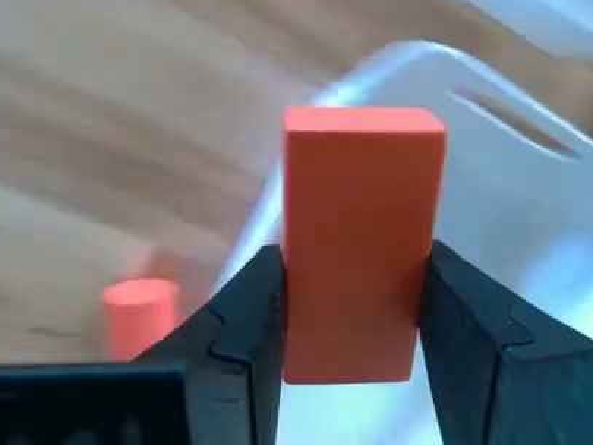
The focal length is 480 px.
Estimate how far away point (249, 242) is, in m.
0.235
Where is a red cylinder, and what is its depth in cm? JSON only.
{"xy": [139, 312], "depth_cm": 20.5}
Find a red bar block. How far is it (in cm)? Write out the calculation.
Pixel: (363, 211)
Edge pixels: (280, 244), (431, 247)
Apparent span = sqrt((431 - 280)^2 + (247 - 244)^2) = 151 px
Actual span: about 2.9 cm
Distance = focal length * actual span / apparent span = 480 * 2.9 / 151 = 9.2 cm
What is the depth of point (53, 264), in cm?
21.8
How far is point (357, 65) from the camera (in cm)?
23.4
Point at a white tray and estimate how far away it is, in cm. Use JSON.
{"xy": [542, 196], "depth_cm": 23.8}
